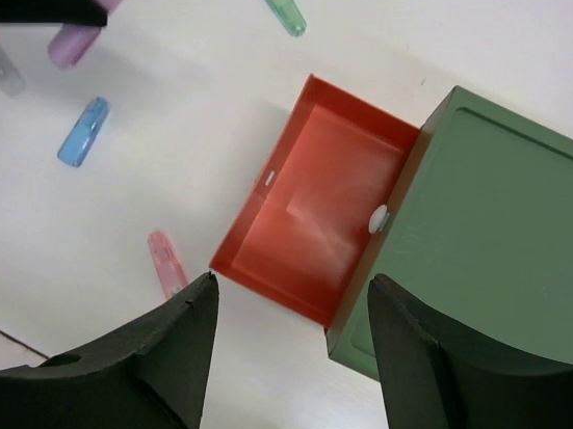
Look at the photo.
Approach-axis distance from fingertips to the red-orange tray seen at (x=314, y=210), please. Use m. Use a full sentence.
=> The remaining forward travel before the fingers are even with the red-orange tray seen at (x=314, y=210) is 0.185 metres.
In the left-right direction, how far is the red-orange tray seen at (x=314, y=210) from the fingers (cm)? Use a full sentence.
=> Taken left-right from the claw, the red-orange tray seen at (x=314, y=210) is located 1.8 centimetres right.
